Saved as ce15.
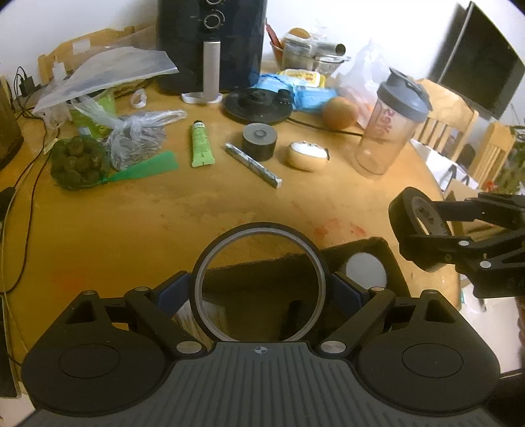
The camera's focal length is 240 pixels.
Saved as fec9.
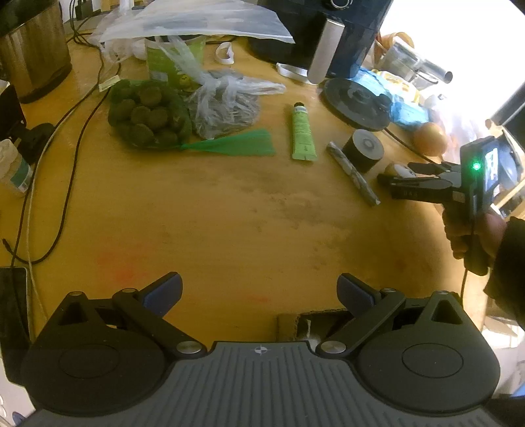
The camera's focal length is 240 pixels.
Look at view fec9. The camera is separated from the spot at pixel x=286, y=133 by 330 millimeters.
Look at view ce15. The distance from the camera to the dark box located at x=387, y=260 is 242 millimeters.
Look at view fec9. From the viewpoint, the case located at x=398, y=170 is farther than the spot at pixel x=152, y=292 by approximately 210 millimeters.
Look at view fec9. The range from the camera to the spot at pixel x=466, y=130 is 334 millimeters.
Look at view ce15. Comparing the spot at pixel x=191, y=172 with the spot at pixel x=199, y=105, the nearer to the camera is the spot at pixel x=191, y=172.
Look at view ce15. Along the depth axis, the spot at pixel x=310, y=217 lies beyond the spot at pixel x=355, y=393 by 290 millimeters.
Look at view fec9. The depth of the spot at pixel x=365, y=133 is 321 millimeters.
